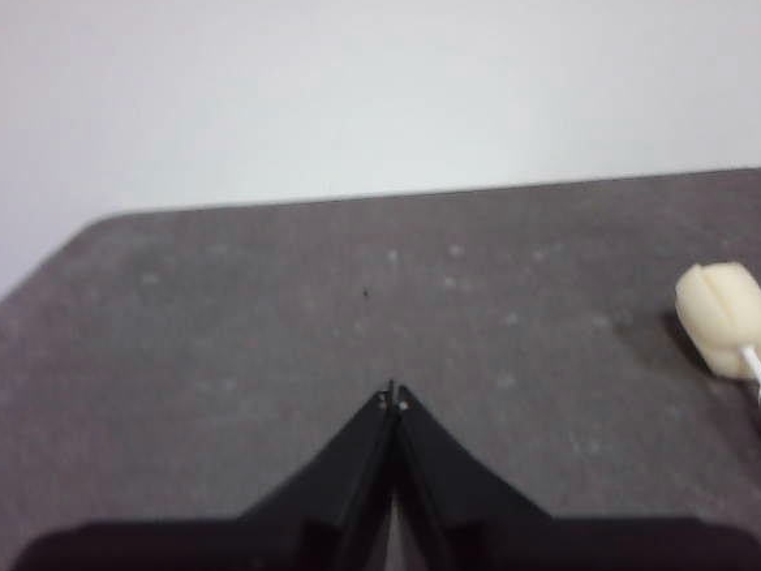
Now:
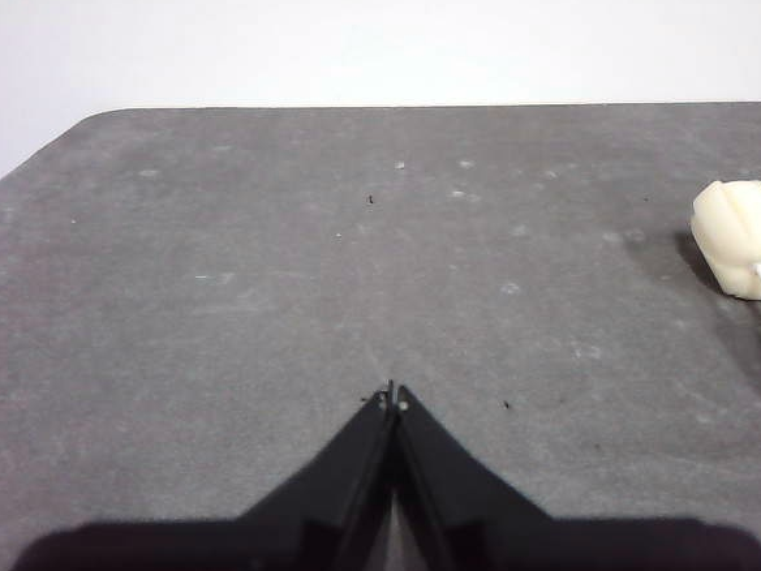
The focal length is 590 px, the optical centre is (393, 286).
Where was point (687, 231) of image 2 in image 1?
[673, 312]
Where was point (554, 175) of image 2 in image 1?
[541, 258]
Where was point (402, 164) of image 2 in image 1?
[394, 255]
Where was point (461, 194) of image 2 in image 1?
[453, 283]
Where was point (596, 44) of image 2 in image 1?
[571, 128]
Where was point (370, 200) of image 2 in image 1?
[366, 294]
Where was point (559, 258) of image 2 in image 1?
[551, 346]
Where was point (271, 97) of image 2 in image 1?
[266, 193]
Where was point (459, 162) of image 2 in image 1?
[450, 249]
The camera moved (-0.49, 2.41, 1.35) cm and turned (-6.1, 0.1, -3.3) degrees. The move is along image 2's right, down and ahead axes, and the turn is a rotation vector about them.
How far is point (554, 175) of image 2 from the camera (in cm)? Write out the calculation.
Same point in image 1: (541, 258)
Lens distortion: small
Without the rotation = (541, 258) rotated by (6.1, -0.1, 3.3) degrees = (545, 203)
Disparity in y = 203 - 175 = 28 px
Pixels from centre = 203 - 286 = -83 px
Depth = (focal length * move down - pixels from centre * move ahead) / disparity = (590 * 2.41 - (-83) * 1.35) / 28 = (1421.9 - (-112.05)) / 28 = 1533.95 / 28 = 54.8 cm
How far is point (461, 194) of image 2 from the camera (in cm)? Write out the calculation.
Same point in image 1: (453, 283)
Lens distortion: small
Without the rotation = (453, 283) rotated by (6.1, -0.1, 3.3) degrees = (454, 223)
Disparity in y = 223 - 194 = 29 px
Pixels from centre = 223 - 286 = -63 px
Depth = (focal length * move down - pixels from centre * move ahead) / disparity = (590 * 2.41 - (-63) * 1.35) / 29 = (1421.9 - (-85.05)) / 29 = 1506.95 / 29 = 52.0 cm
